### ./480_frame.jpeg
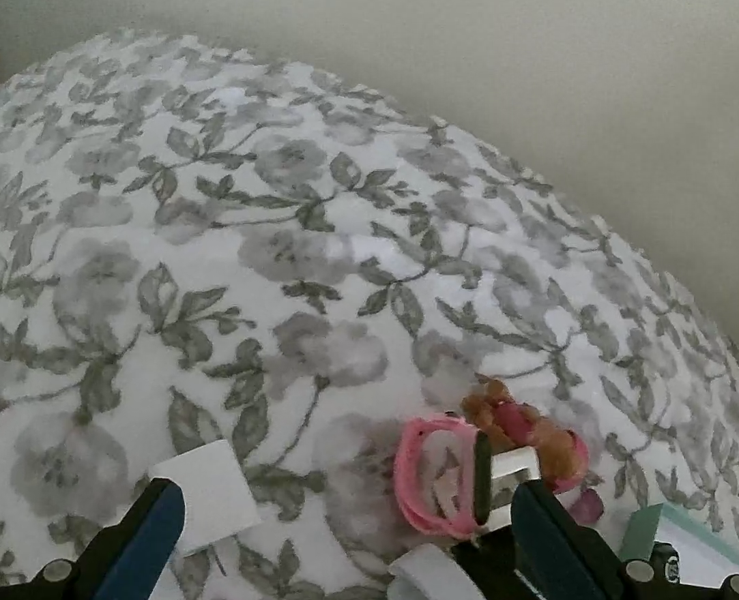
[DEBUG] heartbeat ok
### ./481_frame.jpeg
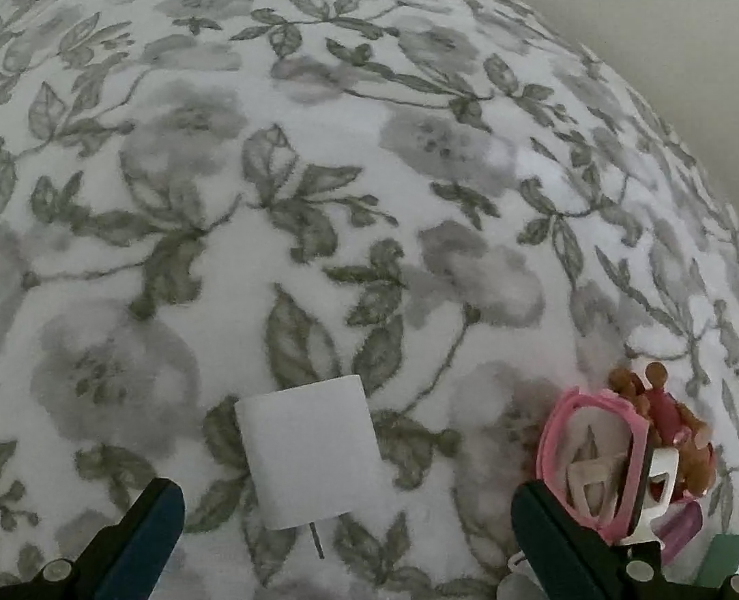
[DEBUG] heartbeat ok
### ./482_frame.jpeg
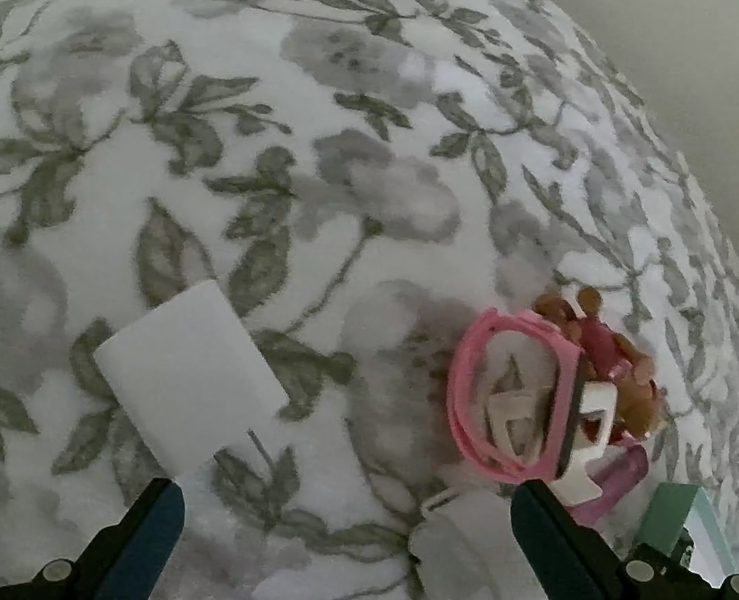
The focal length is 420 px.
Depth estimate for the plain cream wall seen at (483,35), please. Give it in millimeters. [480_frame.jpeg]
About 382 millimetres from the camera.

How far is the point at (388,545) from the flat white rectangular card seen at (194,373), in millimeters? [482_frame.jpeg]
92 millimetres or so.

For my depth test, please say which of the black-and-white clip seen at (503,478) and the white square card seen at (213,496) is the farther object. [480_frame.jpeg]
It would be the black-and-white clip.

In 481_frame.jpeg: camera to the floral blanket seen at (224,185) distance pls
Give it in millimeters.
170 millimetres, roughly.

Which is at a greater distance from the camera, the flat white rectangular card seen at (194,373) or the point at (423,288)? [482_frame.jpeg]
The point at (423,288), it's more distant.

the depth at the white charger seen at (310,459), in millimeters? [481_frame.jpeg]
Close to 115 millimetres.

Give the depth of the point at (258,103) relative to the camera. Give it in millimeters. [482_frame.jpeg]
155 millimetres or so.

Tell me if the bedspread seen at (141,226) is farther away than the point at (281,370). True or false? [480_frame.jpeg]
True

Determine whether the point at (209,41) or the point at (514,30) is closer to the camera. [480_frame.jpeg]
The point at (514,30) sits closer.

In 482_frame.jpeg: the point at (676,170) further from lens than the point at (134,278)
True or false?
True

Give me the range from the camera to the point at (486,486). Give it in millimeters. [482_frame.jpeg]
151 millimetres.

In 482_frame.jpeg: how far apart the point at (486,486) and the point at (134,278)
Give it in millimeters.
Roughly 152 millimetres in a straight line.

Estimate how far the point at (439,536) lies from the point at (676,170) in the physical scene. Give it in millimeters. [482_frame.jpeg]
Around 372 millimetres.

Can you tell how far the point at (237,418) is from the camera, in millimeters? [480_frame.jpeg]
199 millimetres.

